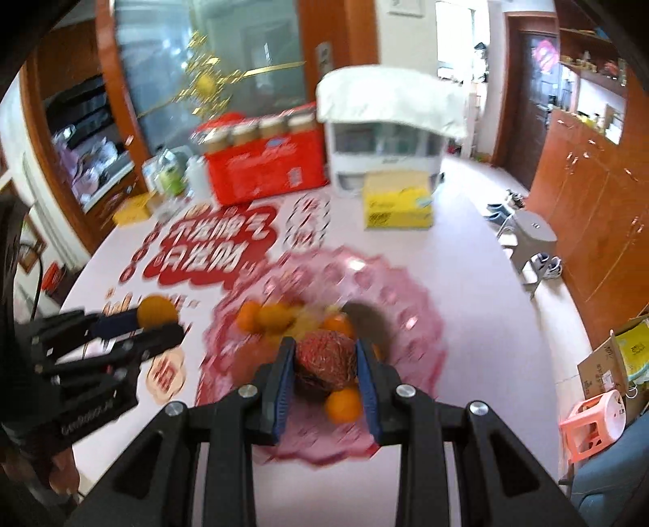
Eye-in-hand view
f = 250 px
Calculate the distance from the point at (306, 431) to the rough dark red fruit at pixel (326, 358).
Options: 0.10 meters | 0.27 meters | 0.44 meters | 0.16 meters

0.16 meters

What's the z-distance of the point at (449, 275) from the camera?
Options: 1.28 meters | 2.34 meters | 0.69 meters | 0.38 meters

0.38 meters

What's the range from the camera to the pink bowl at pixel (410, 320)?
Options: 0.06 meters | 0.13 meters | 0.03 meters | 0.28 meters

0.28 meters

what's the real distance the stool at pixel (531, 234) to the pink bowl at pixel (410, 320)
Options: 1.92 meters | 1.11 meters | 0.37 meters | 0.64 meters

1.11 meters

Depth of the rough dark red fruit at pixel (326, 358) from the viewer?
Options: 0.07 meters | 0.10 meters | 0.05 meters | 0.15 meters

0.10 meters

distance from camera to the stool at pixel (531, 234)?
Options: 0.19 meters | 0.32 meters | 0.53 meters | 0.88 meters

0.88 meters

